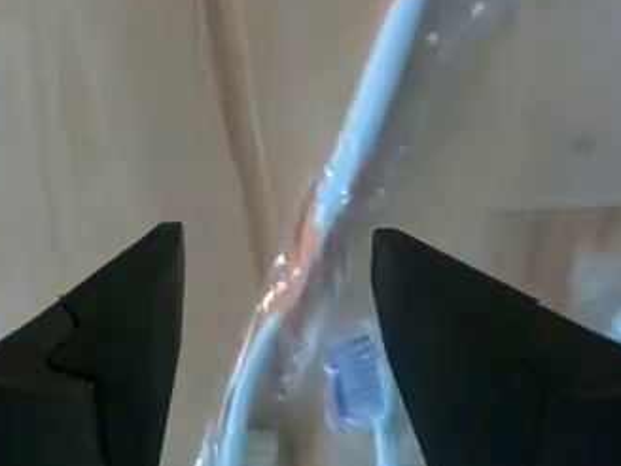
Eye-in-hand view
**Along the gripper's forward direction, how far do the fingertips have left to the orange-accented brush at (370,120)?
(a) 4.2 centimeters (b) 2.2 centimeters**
(a) 4.2 centimeters

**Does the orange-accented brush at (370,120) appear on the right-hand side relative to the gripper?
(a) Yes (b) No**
(a) Yes

